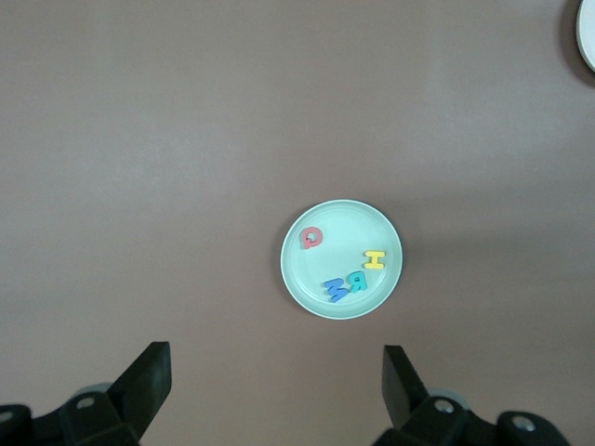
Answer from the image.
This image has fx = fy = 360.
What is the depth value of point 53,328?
~61 cm.
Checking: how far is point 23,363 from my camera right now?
~61 cm.
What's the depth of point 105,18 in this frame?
~55 cm.
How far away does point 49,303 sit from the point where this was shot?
~60 cm.
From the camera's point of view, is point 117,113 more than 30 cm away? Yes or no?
Yes.
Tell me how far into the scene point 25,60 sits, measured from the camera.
~55 cm.
